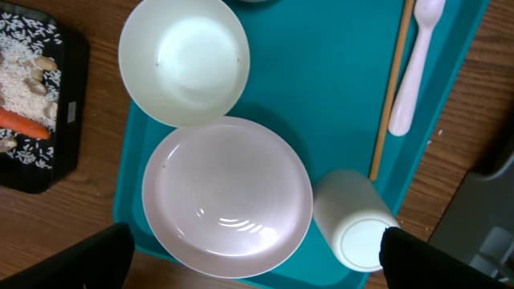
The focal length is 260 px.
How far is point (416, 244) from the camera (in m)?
0.077
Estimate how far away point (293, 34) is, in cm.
26.0
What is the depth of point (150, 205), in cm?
29.0
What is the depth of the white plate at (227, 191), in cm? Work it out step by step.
Actual span ≈ 18.3 cm
Opposite edges: (147, 219), (307, 178)
Span in pixels = sqrt((307 - 147)^2 + (219 - 178)^2) = 165 px
Depth = focal length * actual span / span in pixels = 260 * 18.3 / 165 = 28.8 cm
